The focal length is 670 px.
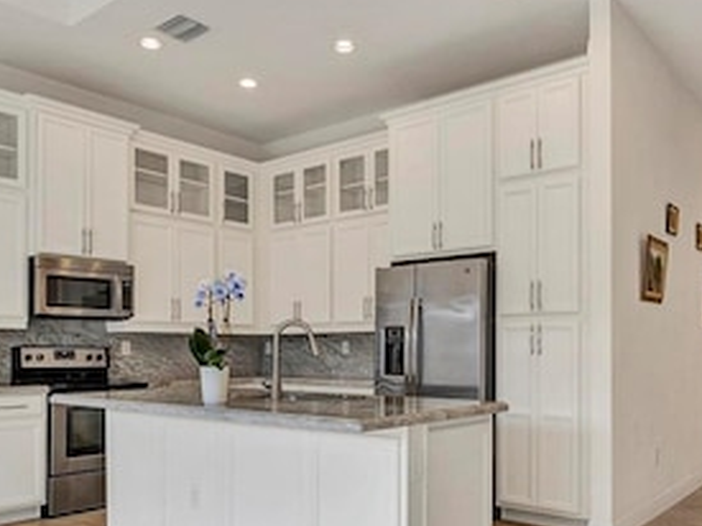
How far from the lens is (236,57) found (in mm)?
4862

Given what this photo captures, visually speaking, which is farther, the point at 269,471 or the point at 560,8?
the point at 560,8

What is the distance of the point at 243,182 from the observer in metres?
6.22

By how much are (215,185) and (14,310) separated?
2.02 m

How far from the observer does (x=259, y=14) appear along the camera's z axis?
4.24m

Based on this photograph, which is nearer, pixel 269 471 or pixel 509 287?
pixel 269 471

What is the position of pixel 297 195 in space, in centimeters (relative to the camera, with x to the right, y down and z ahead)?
(-46, -54, 605)

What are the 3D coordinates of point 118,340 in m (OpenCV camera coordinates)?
(-1.86, 0.66, 5.42)

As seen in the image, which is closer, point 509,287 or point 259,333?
point 509,287

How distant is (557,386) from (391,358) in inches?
47.0

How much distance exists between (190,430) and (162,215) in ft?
8.88

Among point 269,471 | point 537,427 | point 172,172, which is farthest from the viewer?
point 172,172

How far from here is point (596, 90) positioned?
13.0 ft

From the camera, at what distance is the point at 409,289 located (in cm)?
463

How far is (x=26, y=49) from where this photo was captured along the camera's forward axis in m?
4.80

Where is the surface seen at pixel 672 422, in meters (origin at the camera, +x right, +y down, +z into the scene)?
(2.31, 1.16, 4.63)

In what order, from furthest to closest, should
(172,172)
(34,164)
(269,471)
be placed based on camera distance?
(172,172), (34,164), (269,471)

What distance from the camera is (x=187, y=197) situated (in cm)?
575

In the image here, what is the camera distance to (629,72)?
13.7 ft

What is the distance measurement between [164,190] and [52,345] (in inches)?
59.4

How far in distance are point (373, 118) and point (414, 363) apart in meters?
2.42

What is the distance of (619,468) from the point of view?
3720 mm

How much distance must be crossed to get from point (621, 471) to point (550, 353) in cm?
80
